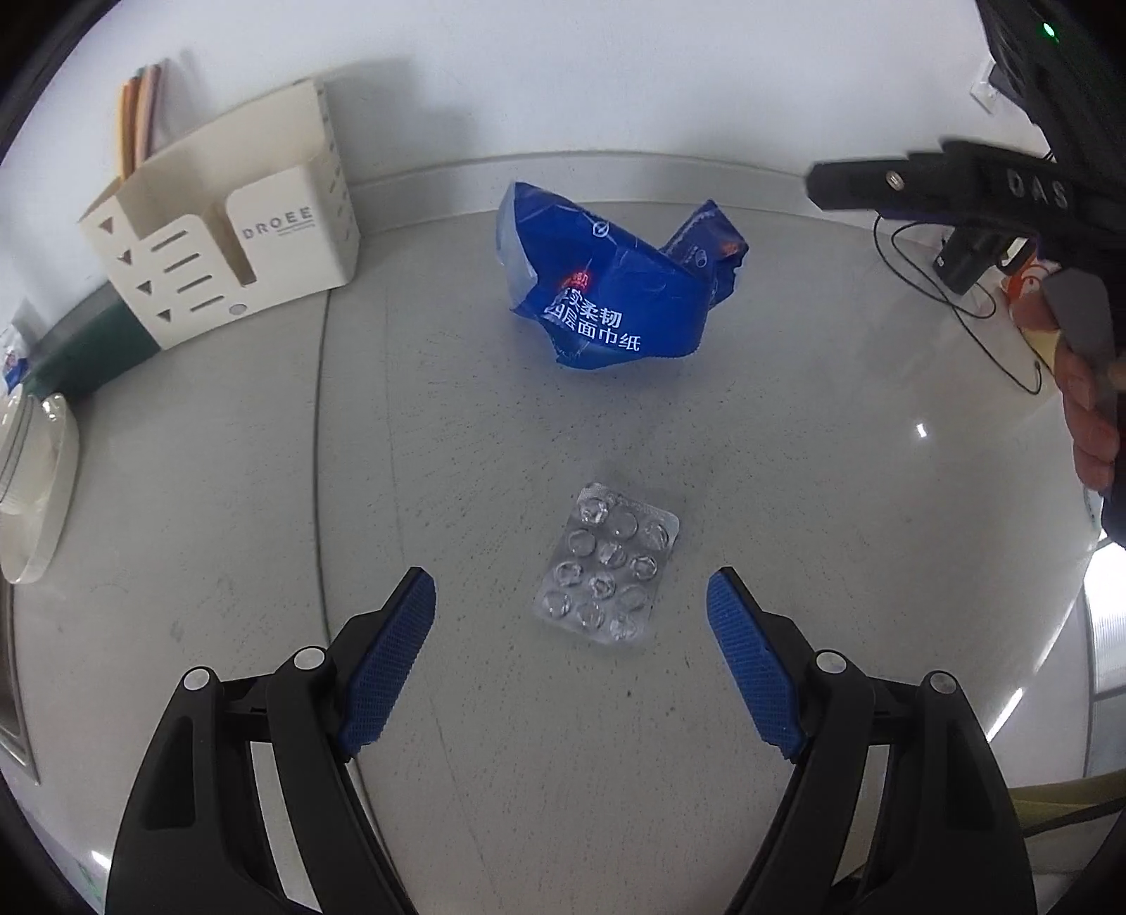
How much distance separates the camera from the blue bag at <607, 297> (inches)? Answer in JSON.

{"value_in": 7.7}

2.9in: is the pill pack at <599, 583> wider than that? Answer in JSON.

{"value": false}

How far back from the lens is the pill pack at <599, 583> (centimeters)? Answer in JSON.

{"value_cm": 21.1}

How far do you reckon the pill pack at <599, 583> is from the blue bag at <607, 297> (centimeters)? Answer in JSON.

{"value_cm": 14.0}

